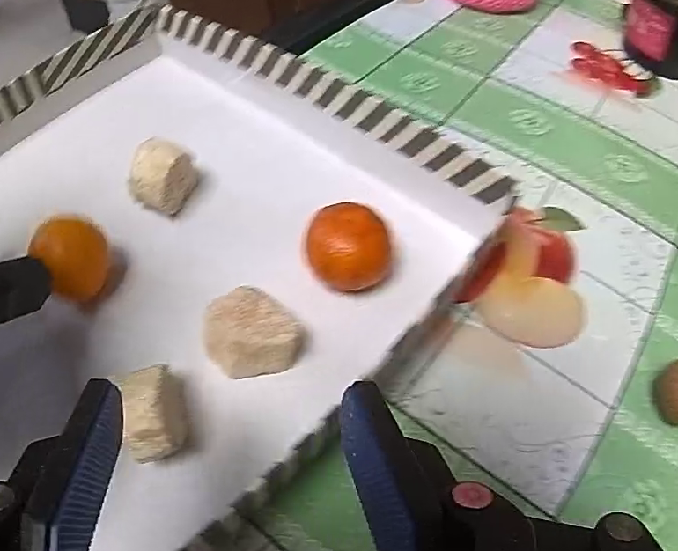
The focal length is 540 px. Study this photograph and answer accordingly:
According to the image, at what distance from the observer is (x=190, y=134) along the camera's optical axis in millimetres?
251

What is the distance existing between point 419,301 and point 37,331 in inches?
5.80

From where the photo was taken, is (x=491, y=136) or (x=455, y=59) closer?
(x=491, y=136)

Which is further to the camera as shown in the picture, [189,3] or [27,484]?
[189,3]

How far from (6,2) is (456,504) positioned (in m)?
3.48

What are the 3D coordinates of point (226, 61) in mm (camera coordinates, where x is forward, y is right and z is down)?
(259, -55, -111)

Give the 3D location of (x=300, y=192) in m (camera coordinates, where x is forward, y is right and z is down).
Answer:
(0.231, -0.016, -0.036)

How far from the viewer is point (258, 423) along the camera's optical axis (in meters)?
0.17

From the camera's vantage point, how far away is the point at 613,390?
18.0cm

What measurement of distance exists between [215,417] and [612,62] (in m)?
0.33

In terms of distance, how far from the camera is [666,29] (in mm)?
283

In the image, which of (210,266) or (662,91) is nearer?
(210,266)

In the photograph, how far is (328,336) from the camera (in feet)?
0.63

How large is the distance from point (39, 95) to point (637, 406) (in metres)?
0.31

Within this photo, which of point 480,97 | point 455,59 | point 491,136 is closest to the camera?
point 491,136

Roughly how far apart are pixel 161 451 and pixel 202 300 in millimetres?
65

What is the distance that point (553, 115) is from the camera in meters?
0.28

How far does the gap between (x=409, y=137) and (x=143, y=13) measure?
167 millimetres

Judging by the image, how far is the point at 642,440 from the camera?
0.17 metres

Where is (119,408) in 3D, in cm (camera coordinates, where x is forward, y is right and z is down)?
(11.2, -4.8, 3.1)

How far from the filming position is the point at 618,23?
14.06 inches

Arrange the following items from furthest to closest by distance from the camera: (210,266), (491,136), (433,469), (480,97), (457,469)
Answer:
(480,97) > (491,136) > (210,266) > (457,469) > (433,469)

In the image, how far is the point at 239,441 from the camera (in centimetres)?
16.7
